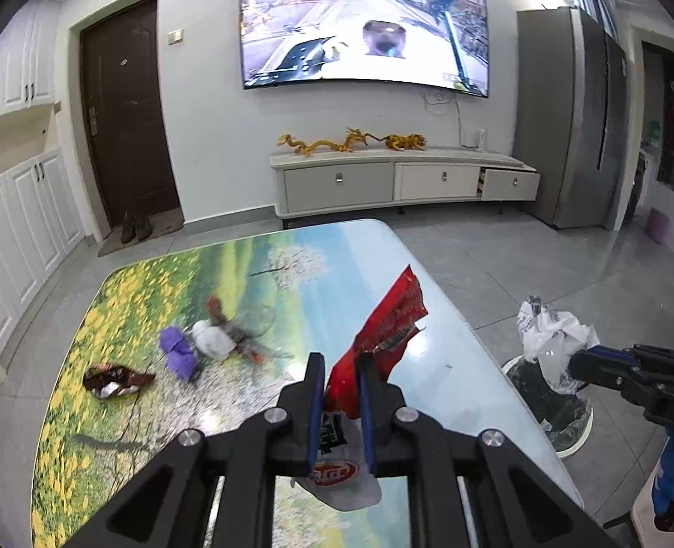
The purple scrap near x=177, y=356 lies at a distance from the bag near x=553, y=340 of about 32.9 cm.
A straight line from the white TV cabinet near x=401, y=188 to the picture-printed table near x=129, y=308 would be 143.3 cm long.
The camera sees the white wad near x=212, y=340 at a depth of 27.7 cm.
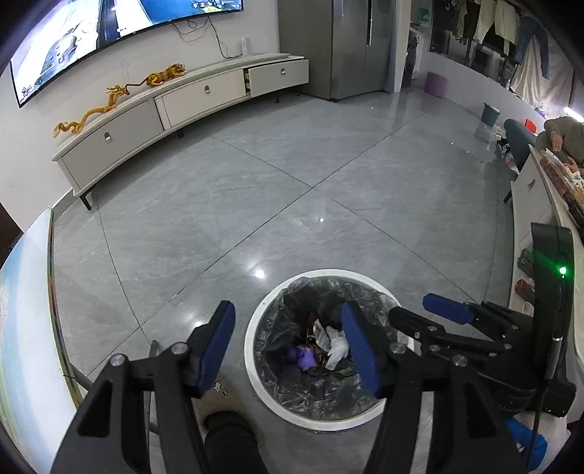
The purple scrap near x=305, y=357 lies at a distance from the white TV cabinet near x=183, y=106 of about 134.3 cm.
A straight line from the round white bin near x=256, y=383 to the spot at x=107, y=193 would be 130.0 cm long.
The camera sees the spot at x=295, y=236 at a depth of 72.1 cm.
